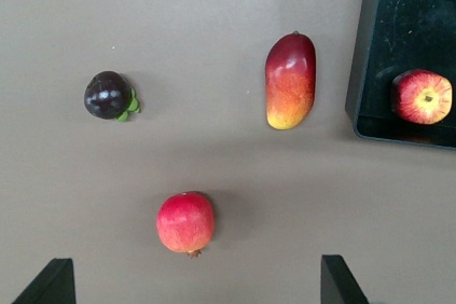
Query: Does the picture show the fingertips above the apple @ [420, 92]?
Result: No.
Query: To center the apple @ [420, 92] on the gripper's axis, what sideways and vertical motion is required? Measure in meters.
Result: It's 0.238 m to the right and 0.052 m up.
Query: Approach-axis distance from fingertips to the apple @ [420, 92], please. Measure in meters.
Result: Looks like 0.331 m.
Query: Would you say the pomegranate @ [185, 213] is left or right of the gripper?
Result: Left for the pomegranate @ [185, 213].
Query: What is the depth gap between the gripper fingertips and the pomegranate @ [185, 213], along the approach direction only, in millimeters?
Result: Approximately 365 mm.
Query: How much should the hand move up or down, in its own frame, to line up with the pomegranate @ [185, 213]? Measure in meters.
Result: Go 0.106 m down.
